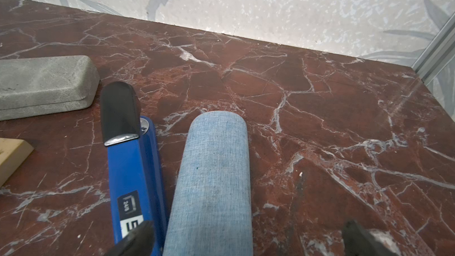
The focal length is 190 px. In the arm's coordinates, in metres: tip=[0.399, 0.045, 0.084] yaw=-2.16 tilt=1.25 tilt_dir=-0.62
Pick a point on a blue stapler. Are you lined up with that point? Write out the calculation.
Blue stapler: pixel (136, 185)
Where the gripper would land, going straight down: (237, 252)
Gap right in the image: about -0.074 m
Gap up in the image: about 0.035 m
Image right, in the arm's axes = (cos(yaw), sin(yaw)) = (cos(-2.16), sin(-2.16)) = (-0.556, -0.831)
Image up, in the arm's axes = (-sin(yaw), cos(yaw)) = (0.831, -0.556)
Move = gap right * image right + gap up * image up = -0.074 * (-0.556, -0.831) + 0.035 * (0.831, -0.556) = (0.070, 0.042) m
Goal = tip + move = (0.399, 0.045) + (0.070, 0.042) = (0.469, 0.087) m
Length of the move = sqrt(0.070^2 + 0.042^2) = 0.082 m
Lined up (within 0.02 m)? 0.082 >= 0.02, so no
